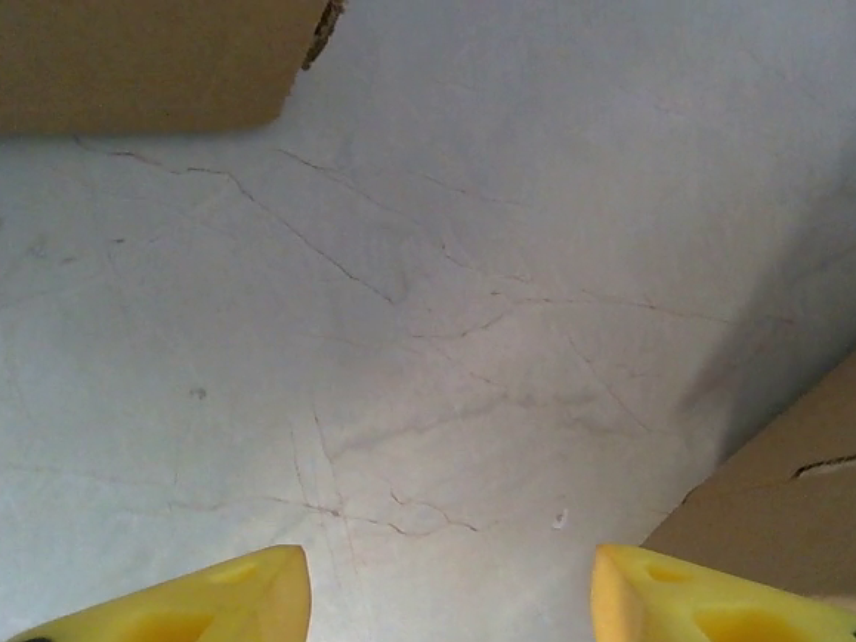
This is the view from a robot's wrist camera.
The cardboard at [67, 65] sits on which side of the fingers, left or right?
Left

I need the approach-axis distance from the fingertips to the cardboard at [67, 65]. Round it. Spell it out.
Six centimetres

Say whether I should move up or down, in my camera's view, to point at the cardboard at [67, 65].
Up

